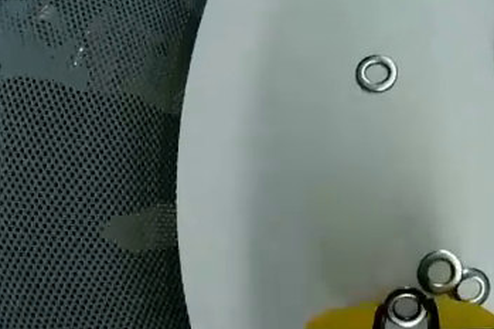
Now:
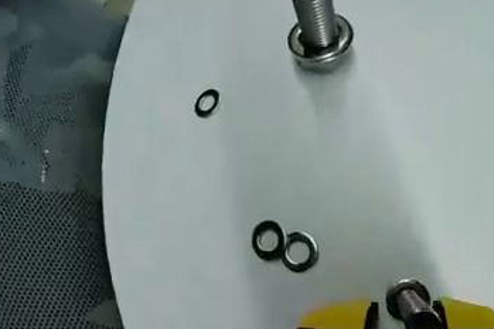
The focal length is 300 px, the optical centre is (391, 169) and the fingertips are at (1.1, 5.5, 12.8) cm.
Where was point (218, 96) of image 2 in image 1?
[391, 71]
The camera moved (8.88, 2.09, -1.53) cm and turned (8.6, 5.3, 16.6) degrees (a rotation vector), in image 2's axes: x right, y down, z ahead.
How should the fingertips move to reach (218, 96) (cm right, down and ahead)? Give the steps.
In image 1: (391, 71)
Lens distortion: too large to triangulate
Estimated depth ~ 16.0 cm
Right of the camera ~ -10.8 cm
Down from the camera ~ -4.6 cm
Offset = (right, down, depth) - fingertips = (-10.8, -4.6, 16.0) - (1.1, 5.5, 12.8) = (-11.9, -10.1, 3.2) cm
Between the fingers? no
